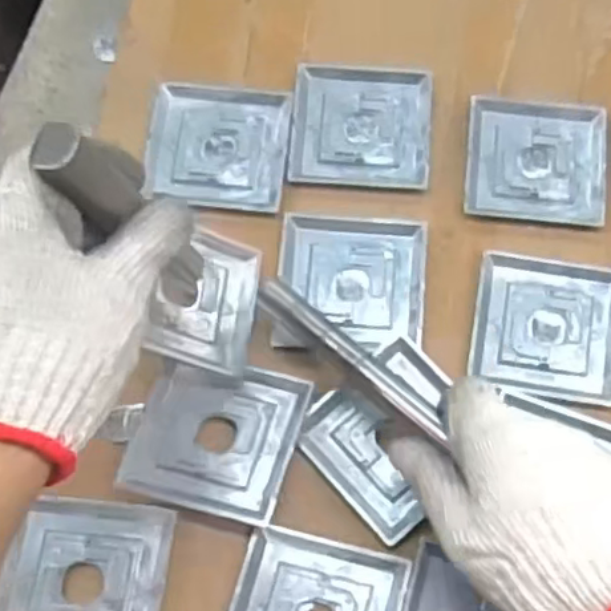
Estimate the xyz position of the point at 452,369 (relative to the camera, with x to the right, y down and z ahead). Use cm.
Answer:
(8.7, 3.8, 47.7)

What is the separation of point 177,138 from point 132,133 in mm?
29

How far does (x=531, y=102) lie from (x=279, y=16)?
0.605ft

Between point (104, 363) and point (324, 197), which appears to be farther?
point (324, 197)

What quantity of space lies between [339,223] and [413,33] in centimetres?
15.5

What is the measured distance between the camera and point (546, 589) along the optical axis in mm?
319

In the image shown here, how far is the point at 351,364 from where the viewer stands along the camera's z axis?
433 millimetres

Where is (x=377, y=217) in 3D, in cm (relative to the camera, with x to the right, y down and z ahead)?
(4.7, -5.6, 52.6)

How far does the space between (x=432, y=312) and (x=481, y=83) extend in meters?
0.173

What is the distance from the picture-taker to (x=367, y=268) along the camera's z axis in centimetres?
51.2

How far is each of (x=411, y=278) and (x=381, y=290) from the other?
20mm

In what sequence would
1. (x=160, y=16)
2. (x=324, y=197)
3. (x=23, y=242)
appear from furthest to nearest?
(x=160, y=16) → (x=324, y=197) → (x=23, y=242)

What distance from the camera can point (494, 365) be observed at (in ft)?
1.573

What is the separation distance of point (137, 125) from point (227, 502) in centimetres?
26.0

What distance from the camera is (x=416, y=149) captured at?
0.543 metres

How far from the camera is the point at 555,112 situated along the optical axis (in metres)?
0.551

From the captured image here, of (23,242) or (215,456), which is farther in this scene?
(215,456)

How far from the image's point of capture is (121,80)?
581 millimetres

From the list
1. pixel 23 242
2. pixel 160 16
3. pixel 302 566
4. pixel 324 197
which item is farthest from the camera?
pixel 160 16

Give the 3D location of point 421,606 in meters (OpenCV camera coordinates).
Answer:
(0.063, 0.164, 0.429)

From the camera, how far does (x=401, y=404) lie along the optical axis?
1.349ft

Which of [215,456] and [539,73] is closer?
[215,456]

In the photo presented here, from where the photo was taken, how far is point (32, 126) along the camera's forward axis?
0.577 meters
